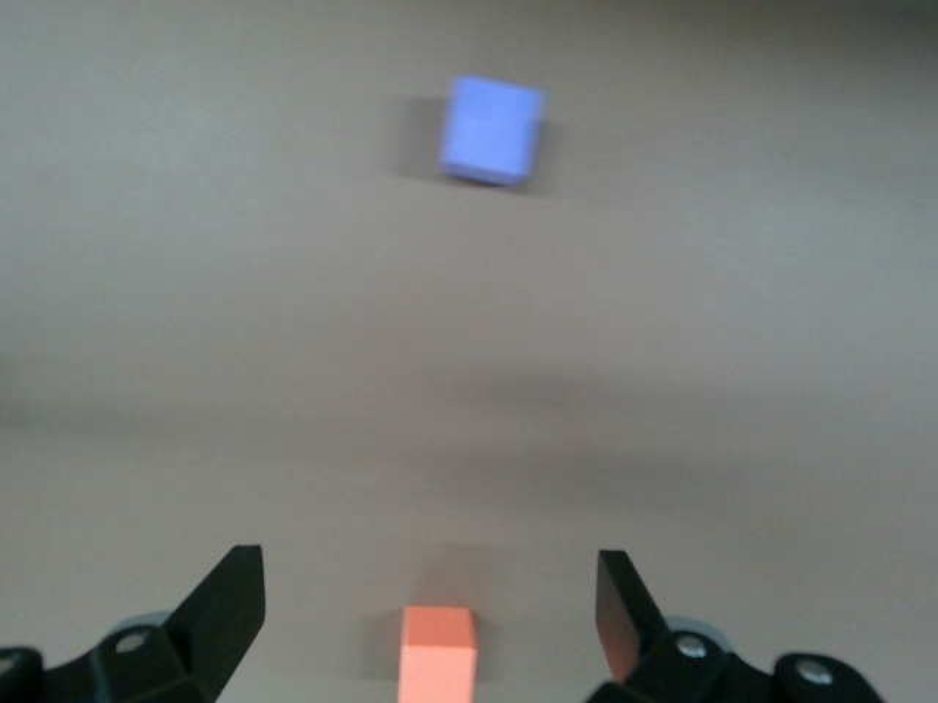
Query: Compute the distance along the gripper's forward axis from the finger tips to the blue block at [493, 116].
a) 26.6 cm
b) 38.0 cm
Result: a
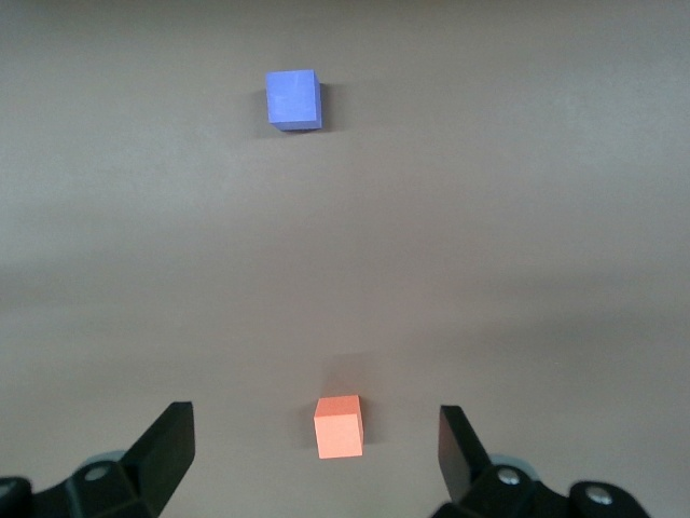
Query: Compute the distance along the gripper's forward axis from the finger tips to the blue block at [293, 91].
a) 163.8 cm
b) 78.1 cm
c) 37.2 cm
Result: c
